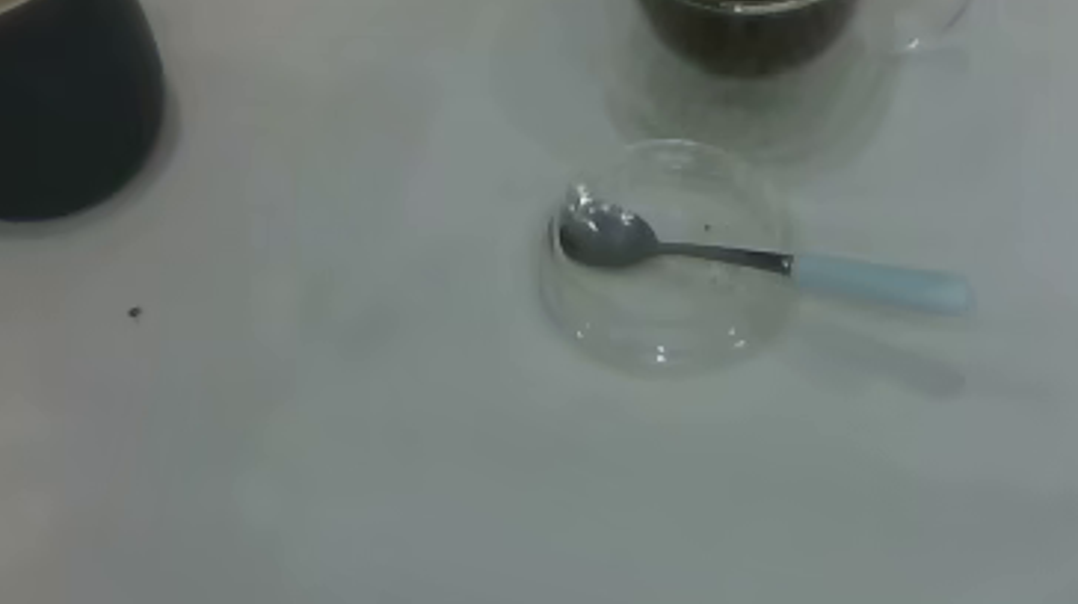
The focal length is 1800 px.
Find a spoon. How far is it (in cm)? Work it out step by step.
Location: (605, 235)
Opposite edges: (557, 221), (956, 313)
Size in the image = sqrt((956 - 557)^2 + (313 - 221)^2) = 409 px
Real size ≈ 13.3 cm
Distance from the camera = focal length * real size / size in the image = 1800 * 13.3 / 409 = 58.5 cm
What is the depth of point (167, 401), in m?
0.564
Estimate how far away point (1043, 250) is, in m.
0.585
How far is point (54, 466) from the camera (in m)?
0.552
